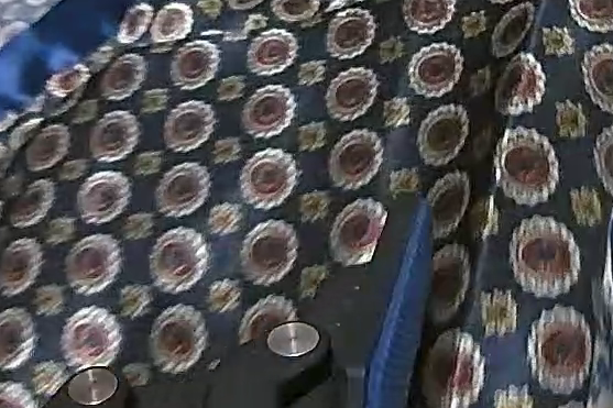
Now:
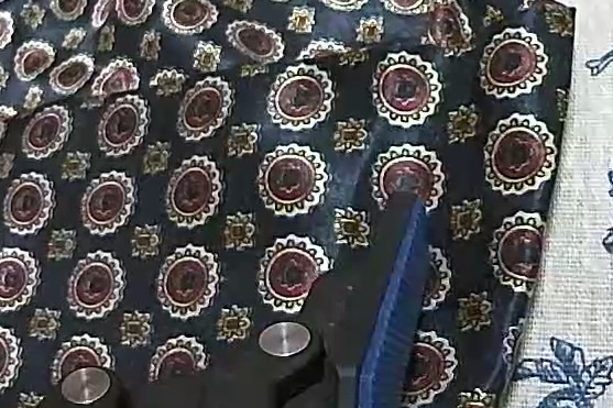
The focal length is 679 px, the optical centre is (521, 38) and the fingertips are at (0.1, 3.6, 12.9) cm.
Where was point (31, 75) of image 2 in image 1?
[245, 5]
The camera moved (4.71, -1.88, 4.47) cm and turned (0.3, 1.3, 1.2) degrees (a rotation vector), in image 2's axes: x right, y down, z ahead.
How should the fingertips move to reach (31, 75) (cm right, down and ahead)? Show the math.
Same point in image 1: (245, 5)
Lens distortion: too large to triangulate
Depth: about 14.9 cm
Right of the camera: about -13.3 cm
Down from the camera: about 1.0 cm
Offset = (right, down, depth) - fingertips = (-13.3, 1.0, 14.9) - (0.1, 3.6, 12.9) = (-13.4, -2.6, 2.0) cm
Between the fingers? no
